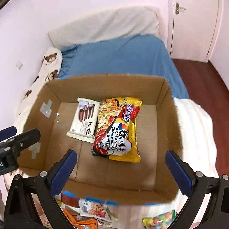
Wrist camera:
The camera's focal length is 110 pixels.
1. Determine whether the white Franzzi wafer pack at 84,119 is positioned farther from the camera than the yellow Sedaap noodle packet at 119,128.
yes
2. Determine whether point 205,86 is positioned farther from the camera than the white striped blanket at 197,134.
yes
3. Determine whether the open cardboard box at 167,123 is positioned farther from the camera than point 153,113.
no
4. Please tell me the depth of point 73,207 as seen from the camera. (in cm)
20.0 cm
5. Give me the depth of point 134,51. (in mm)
952 mm
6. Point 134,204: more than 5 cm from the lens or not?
yes
